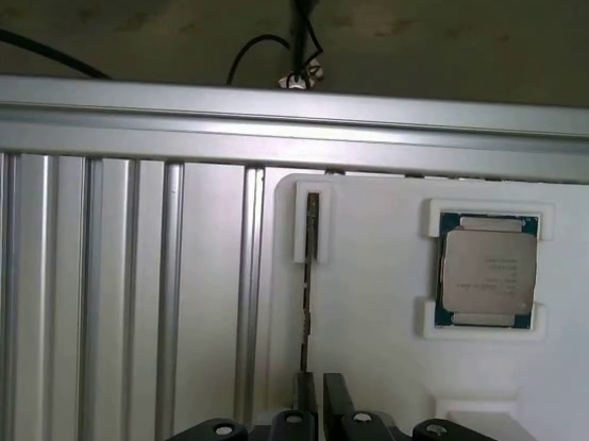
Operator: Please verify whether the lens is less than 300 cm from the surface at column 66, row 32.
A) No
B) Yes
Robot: B
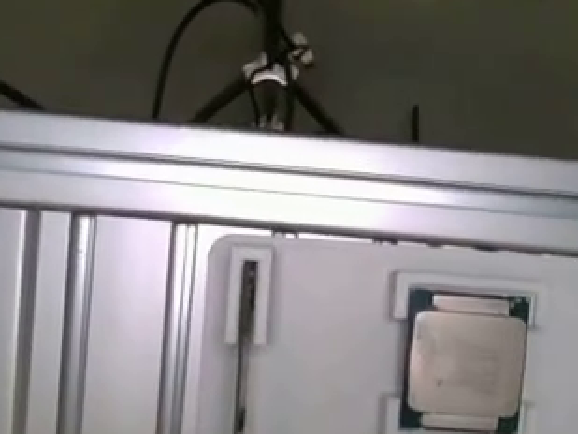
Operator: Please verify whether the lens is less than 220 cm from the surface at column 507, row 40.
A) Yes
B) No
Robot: A
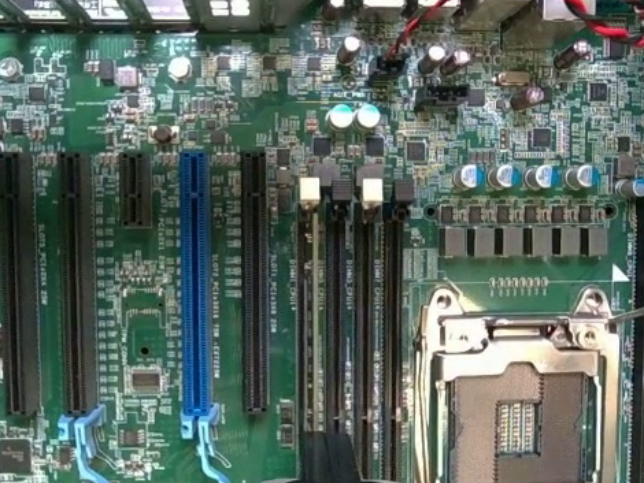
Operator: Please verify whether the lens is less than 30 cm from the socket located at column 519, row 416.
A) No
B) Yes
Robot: B
